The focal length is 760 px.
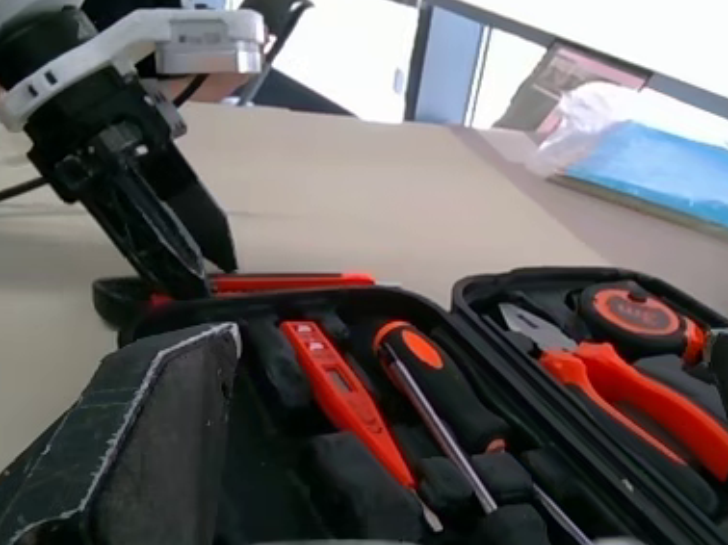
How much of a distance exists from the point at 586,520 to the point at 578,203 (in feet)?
1.389

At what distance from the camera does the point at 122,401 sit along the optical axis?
0.233 feet

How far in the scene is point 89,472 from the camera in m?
0.062

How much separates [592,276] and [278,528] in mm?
253

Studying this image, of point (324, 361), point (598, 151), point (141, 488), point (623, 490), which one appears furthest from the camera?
point (598, 151)

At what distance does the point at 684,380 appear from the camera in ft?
1.043

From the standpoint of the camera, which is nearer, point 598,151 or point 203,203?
point 203,203

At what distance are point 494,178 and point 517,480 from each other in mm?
438

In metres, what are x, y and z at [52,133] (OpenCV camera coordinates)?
(-0.127, -0.056, 0.326)

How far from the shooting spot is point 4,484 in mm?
63

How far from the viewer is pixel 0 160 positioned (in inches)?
19.49

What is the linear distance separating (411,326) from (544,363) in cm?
5.9

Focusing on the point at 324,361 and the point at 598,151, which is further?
the point at 598,151

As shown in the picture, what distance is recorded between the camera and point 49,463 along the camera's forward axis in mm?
64

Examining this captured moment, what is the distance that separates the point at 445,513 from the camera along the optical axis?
0.763 feet

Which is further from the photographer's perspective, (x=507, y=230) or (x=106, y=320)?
(x=507, y=230)

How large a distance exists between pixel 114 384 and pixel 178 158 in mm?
294

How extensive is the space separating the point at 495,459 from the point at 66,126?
216 mm

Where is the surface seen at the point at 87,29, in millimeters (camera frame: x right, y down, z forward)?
(-115, -101, 335)

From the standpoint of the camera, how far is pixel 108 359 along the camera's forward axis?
0.081m

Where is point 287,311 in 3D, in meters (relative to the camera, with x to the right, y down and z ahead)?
(-0.032, 0.017, 0.331)

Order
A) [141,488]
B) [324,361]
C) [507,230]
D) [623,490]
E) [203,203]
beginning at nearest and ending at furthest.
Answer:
[141,488] < [623,490] < [324,361] < [203,203] < [507,230]

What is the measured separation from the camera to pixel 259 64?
1.105ft
